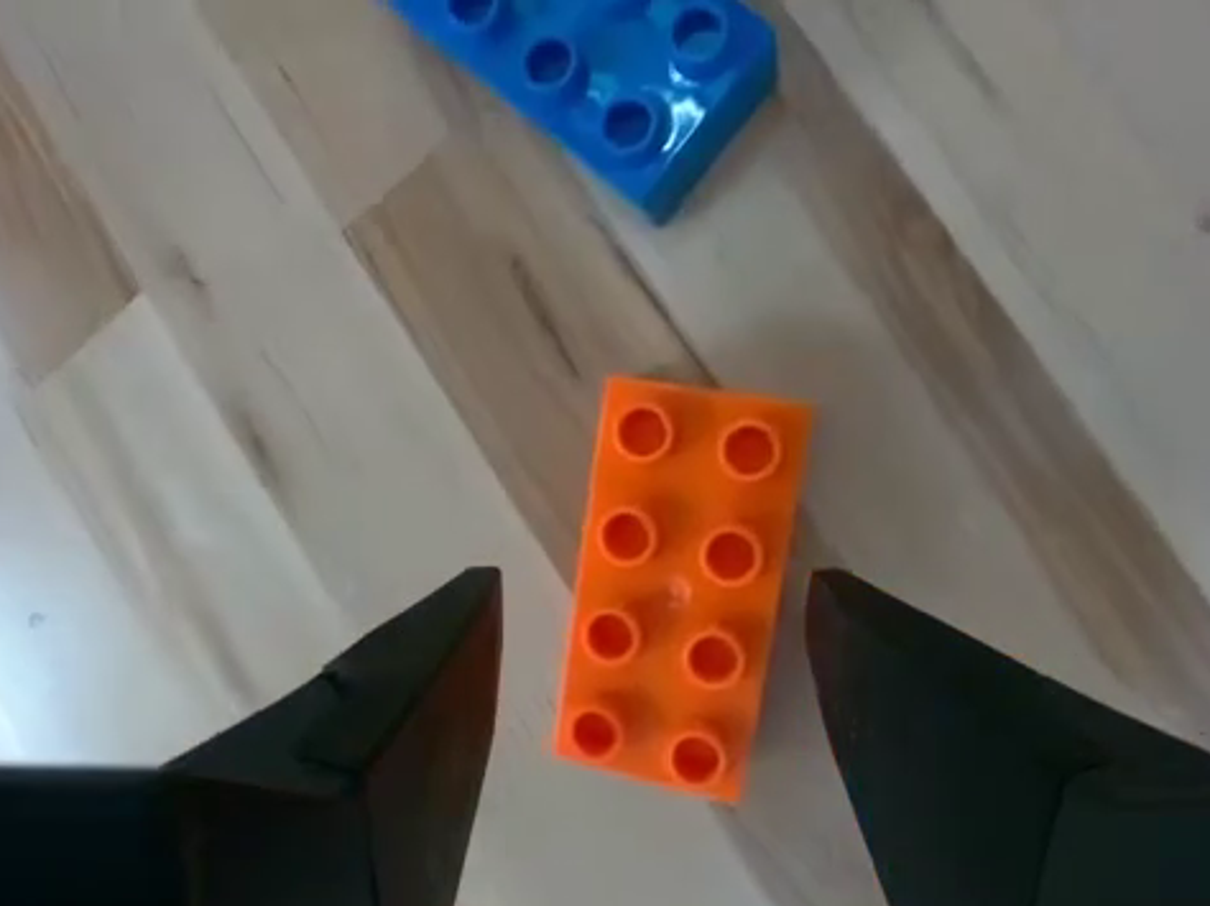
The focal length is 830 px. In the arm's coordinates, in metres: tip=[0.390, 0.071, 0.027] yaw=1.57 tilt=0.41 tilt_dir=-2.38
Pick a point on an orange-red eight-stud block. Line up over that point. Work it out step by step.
Orange-red eight-stud block: pixel (682, 593)
Where the gripper would land: (689, 589)
Offset right in the image ≈ -0.002 m
Offset up in the image ≈ -0.001 m
Image right, in the arm's axes = (cos(yaw), sin(yaw)) = (cos(1.57), sin(1.57)) = (0.001, 1.000)
Image up, in the arm's axes = (-sin(yaw), cos(yaw)) = (-1.000, 0.001)
Move = offset right * image right + offset up * image up = -0.002 * (0.001, 1.000) + (-0.001) * (-1.000, 0.001) = (0.001, -0.002) m
Goal = tip + move = (0.390, 0.071) + (0.001, -0.002) = (0.391, 0.069) m
Length of the move = sqrt(0.001^2 + (-0.002)^2) = 0.002 m
Lined up before the move (within 0.02 m)? 0.002 < 0.02, so yes
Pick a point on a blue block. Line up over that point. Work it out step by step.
Blue block: pixel (593, 59)
Where the gripper would land: (689, 589)
Offset right in the image ≈ -0.016 m
Offset up in the image ≈ 0.080 m
Image right, in the arm's axes = (cos(yaw), sin(yaw)) = (cos(1.57), sin(1.57)) = (0.001, 1.000)
Image up, in the arm's axes = (-sin(yaw), cos(yaw)) = (-1.000, 0.001)
Move = offset right * image right + offset up * image up = -0.016 * (0.001, 1.000) + 0.080 * (-1.000, 0.001) = (-0.080, -0.016) m
Goal = tip + move = (0.390, 0.071) + (-0.080, -0.016) = (0.310, 0.055) m
Length of the move = sqrt((-0.080)^2 + (-0.016)^2) = 0.082 m
Lined up before the move (within 0.02 m)? 0.082 >= 0.02, so no
